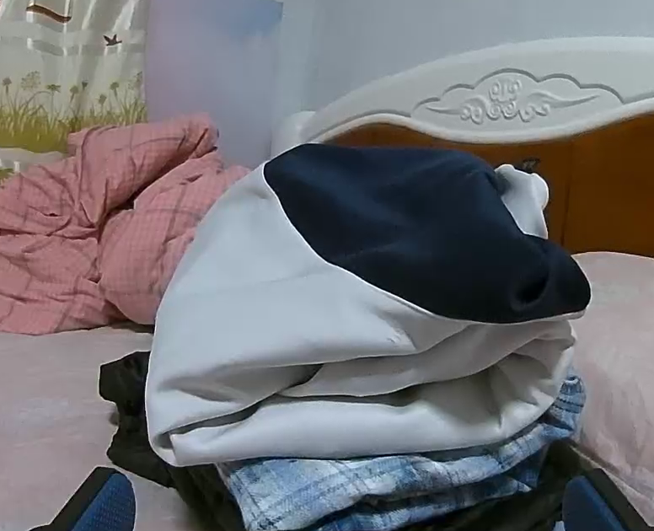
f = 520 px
(1) How far is the surface at (401, 6) to the surface at (143, 33)?
[A] 140 cm
[B] 65 cm
[C] 305 cm
Solution: [B]
(2) Estimate the true distance between the surface at (343, 475) and the surface at (214, 226).
[A] 7 cm
[B] 11 cm
[C] 4 cm
[D] 19 cm
Solution: [D]
(3) I'd like the distance from the camera to the surface at (343, 475).
[A] 21 cm
[B] 41 cm
Solution: [A]
(4) Along the camera's depth axis, how much farther is the surface at (401, 6) than the surface at (211, 337)?
[A] 46 cm
[B] 91 cm
Solution: [B]
(5) Where along the depth axis is the surface at (45, 46), counting from the camera?
[A] 331 cm
[B] 57 cm
[C] 102 cm
[D] 184 cm
Solution: [C]
